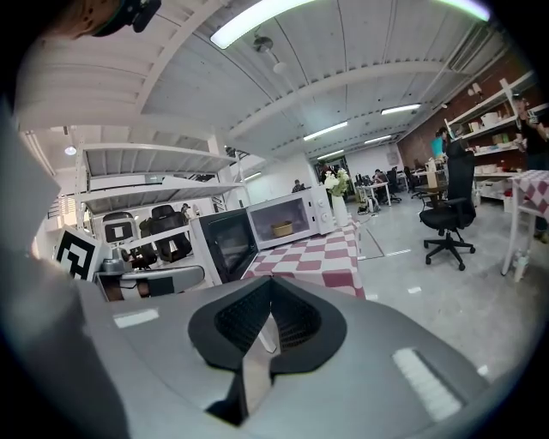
How far is the surface at 342,220 from the surface at 391,205? 4.18 m
How far is the surface at 365,122 from the surface at 201,159? 4.87 m
How far is the surface at 185,162 from the surface at 209,314? 1.96 m
Can you see whether the surface at 342,220 or the surface at 365,122 is farther from the camera? The surface at 365,122
What's the camera depth reading for the surface at 209,314? 0.05 m
What's the z-distance of the surface at 201,159 from the camera? 1.53 m
